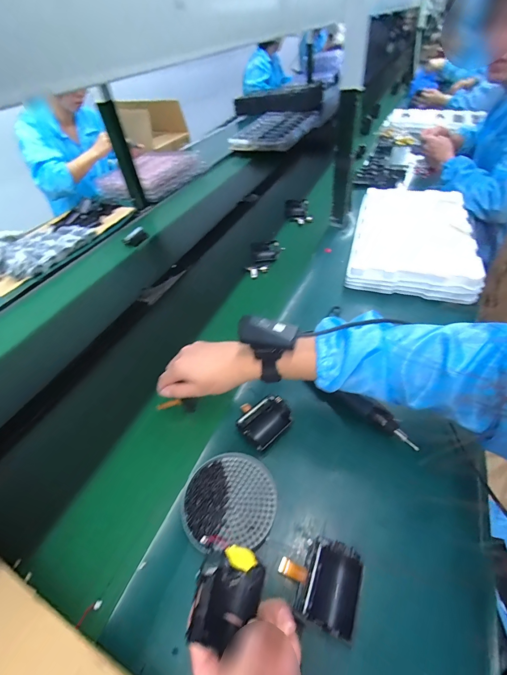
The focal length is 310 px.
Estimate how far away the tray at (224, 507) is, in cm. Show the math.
Endpoints: (223, 454), (223, 549)
Physical span ~ 12.2 cm
Apparent span = 549 - 454 = 95 px
Distance from the camera = focal length * physical span / apparent span = 310 * 12.2 / 95 = 39.8 cm
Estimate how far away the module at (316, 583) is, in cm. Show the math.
Endpoints: (336, 540), (336, 637)
Physical span ~ 10.1 cm
Apparent span = 637 - 540 = 97 px
Distance from the camera = focal length * physical span / apparent span = 310 * 10.1 / 97 = 32.3 cm
